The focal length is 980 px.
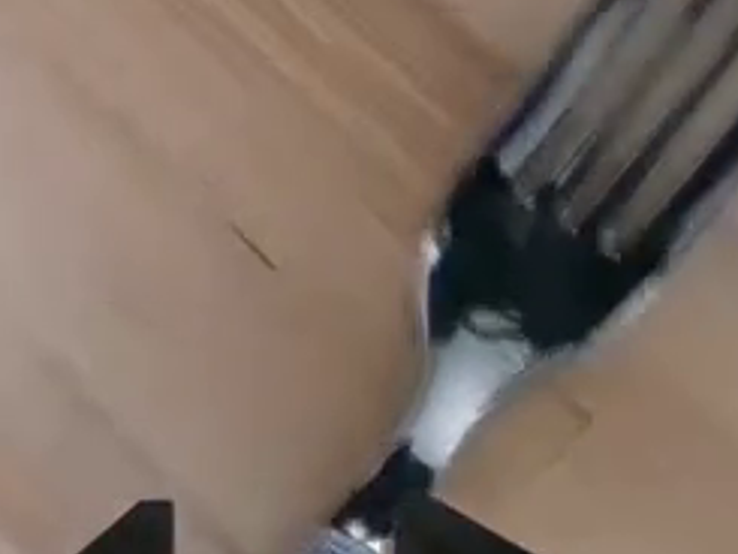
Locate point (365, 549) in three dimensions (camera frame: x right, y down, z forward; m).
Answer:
(-0.001, 0.037, 0.131)

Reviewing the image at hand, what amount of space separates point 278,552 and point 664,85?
0.078m

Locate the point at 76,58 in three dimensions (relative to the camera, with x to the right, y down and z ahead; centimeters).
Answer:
(-3.9, -2.9, 12.9)

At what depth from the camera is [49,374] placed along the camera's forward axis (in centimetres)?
13.4

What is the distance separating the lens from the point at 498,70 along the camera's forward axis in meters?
0.127

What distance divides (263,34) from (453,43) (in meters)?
0.024

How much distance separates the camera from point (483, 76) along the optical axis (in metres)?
0.127

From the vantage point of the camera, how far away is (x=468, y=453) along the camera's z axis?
5.20 inches

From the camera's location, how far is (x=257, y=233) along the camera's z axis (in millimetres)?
131

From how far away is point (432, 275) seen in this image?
12.8 centimetres

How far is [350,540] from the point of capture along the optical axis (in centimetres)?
13.1

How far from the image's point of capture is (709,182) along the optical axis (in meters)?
0.128

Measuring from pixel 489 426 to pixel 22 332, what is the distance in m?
0.066

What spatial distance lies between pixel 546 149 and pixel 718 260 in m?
0.025

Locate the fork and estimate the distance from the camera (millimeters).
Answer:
[513, 335], 128 millimeters
